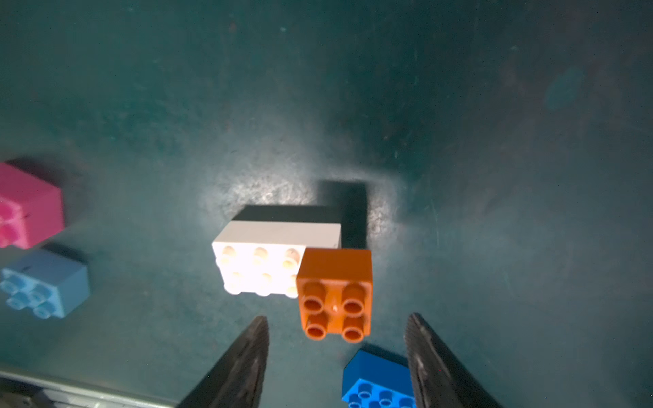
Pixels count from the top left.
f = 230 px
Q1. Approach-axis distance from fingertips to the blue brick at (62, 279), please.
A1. 4.8 centimeters.

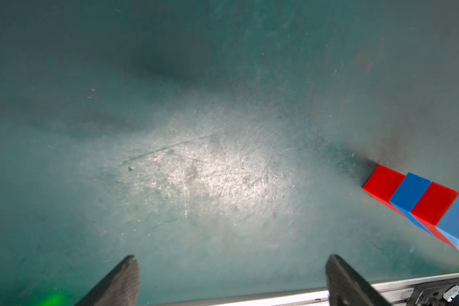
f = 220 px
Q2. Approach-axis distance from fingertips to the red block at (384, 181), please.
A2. 12.5 centimeters.

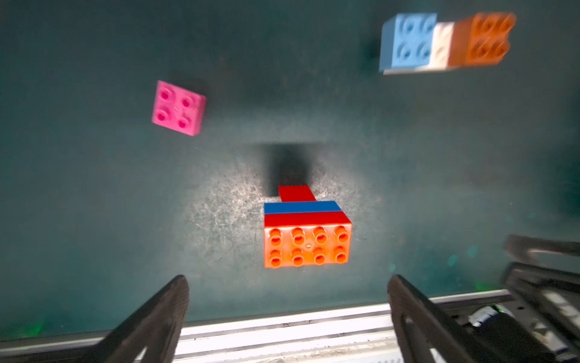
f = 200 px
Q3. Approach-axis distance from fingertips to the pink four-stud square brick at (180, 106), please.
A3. 11.0 centimeters.

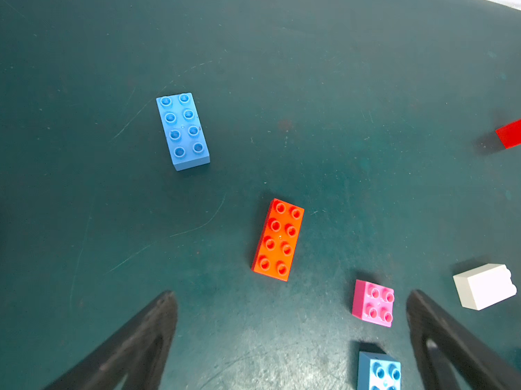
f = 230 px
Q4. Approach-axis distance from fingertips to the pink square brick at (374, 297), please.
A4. 8.4 centimeters.

